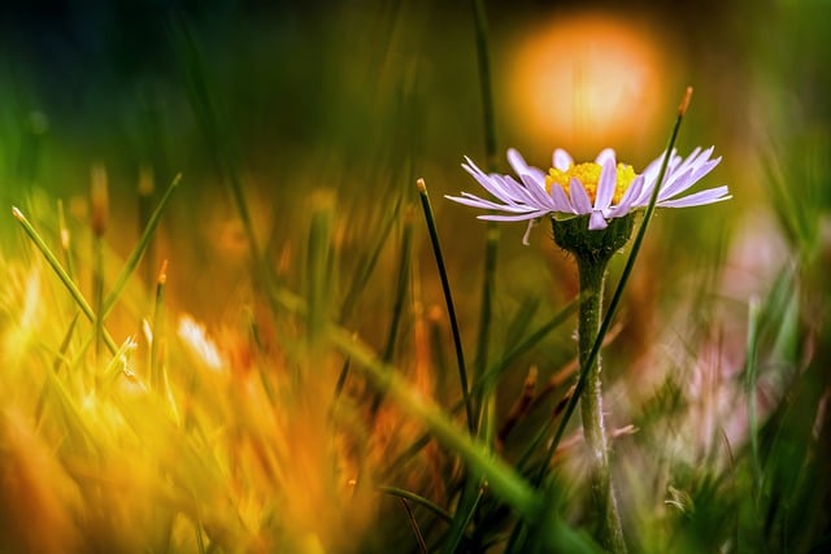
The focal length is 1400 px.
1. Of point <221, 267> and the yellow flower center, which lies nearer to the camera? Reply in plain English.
In this photo, of point <221, 267> and the yellow flower center, the one closer to the camera is the yellow flower center.
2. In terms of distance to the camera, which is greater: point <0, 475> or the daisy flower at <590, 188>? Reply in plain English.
Looking at point <0, 475> and the daisy flower at <590, 188>, the one further back is the daisy flower at <590, 188>.
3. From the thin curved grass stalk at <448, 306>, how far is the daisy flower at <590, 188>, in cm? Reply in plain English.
From the thin curved grass stalk at <448, 306> to the daisy flower at <590, 188> it is 2.4 cm.
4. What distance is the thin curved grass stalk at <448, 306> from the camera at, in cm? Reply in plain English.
The depth of the thin curved grass stalk at <448, 306> is 10.7 cm.
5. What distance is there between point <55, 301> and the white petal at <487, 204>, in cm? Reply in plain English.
Going straight from point <55, 301> to the white petal at <487, 204> covers 4.1 cm.
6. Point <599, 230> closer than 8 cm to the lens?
no
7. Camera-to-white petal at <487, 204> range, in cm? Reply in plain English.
The range from the camera to the white petal at <487, 204> is 11.0 cm.
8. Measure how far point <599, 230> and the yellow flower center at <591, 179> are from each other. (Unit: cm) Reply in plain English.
From point <599, 230> to the yellow flower center at <591, 179> it is 1.0 cm.
